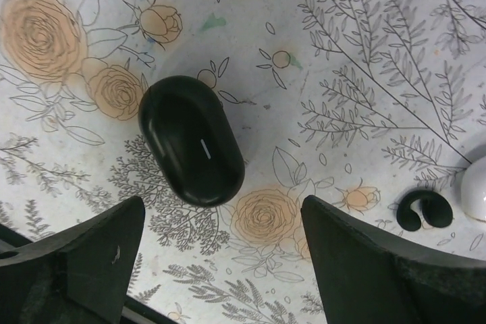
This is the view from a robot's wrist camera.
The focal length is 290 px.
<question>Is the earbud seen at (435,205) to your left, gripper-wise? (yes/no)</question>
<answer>no</answer>
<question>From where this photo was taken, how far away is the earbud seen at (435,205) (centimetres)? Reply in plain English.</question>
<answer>15.8 cm.</answer>
